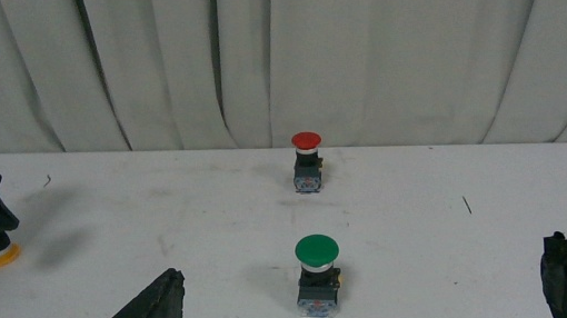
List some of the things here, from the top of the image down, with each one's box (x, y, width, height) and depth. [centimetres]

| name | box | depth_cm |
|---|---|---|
| red push button | [291, 132, 30, 18] | 57.0 |
| green push button | [296, 235, 43, 32] | 38.4 |

